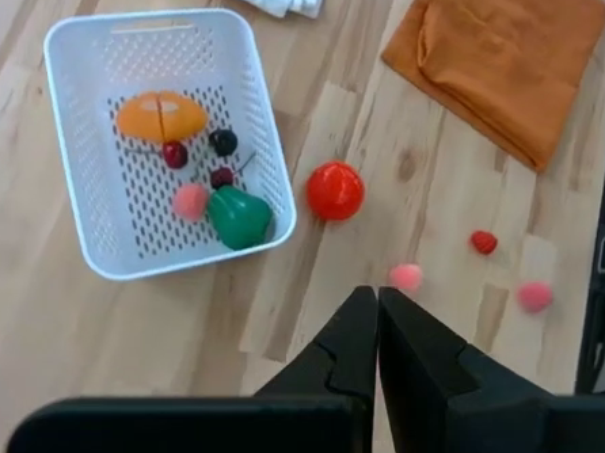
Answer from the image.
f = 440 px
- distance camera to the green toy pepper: 36.6 cm
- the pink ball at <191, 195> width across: 2.8 cm
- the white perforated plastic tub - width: 15.0 cm
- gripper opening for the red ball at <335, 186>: 5.2 cm
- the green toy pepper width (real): 5.3 cm
